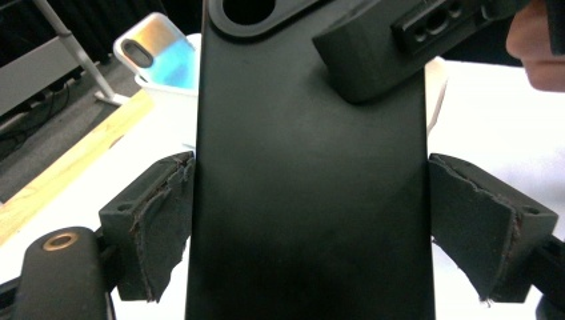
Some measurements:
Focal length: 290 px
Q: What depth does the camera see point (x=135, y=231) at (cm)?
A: roughly 6.1 centimetres
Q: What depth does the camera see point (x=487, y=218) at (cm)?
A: roughly 6.5 centimetres
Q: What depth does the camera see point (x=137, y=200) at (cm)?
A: roughly 6.5 centimetres
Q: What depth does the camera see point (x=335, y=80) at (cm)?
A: roughly 8.6 centimetres
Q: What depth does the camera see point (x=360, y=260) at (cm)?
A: roughly 8.2 centimetres
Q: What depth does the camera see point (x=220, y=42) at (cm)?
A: roughly 9.4 centimetres
